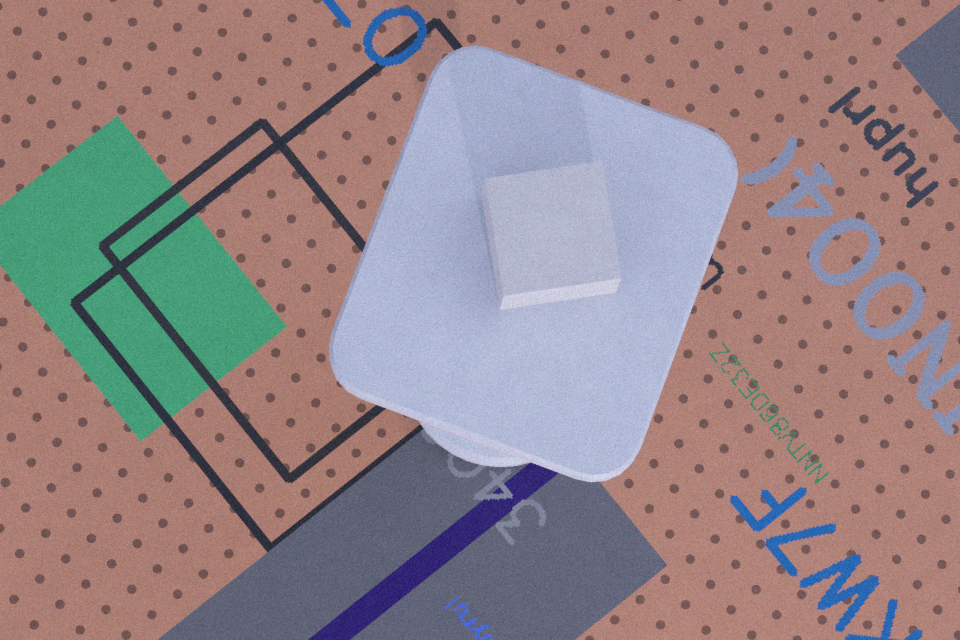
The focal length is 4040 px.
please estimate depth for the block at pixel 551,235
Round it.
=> 0.97 meters.
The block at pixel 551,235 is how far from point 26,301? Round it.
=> 0.26 meters.
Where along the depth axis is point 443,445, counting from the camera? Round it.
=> 1.17 meters.
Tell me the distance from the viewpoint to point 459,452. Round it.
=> 1.17 meters.
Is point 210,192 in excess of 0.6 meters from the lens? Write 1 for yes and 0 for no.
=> 1
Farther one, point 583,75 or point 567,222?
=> Point 583,75.
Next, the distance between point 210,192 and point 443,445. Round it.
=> 0.10 meters.
